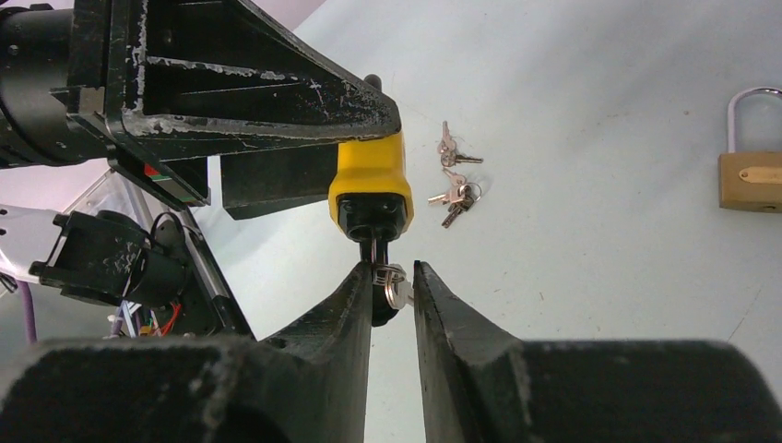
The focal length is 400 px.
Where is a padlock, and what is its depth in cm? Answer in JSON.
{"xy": [751, 170], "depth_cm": 30.2}
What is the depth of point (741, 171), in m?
0.304
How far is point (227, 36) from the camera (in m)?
0.135
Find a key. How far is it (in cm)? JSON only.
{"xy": [460, 208], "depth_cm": 39.3}
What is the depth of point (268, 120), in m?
0.128
